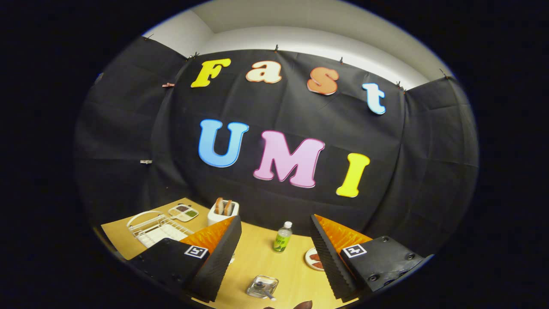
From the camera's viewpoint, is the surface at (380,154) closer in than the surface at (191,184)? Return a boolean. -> true
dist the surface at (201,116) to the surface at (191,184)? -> 53.8 cm
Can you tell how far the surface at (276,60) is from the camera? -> 72.2 cm
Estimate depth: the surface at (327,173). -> 75.4 cm
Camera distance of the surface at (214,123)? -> 78.1 cm
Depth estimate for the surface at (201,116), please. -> 78.6 cm
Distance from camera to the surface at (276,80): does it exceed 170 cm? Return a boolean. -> false
